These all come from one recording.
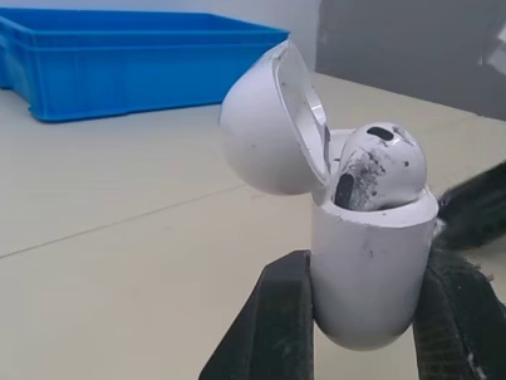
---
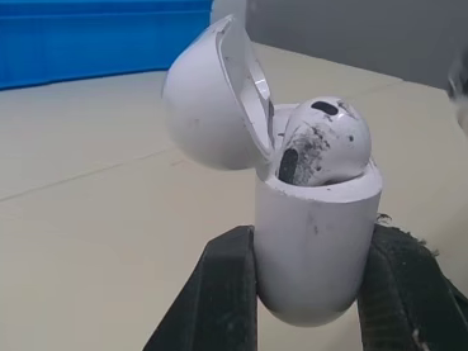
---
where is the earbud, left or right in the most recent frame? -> right
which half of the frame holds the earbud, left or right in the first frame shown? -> right
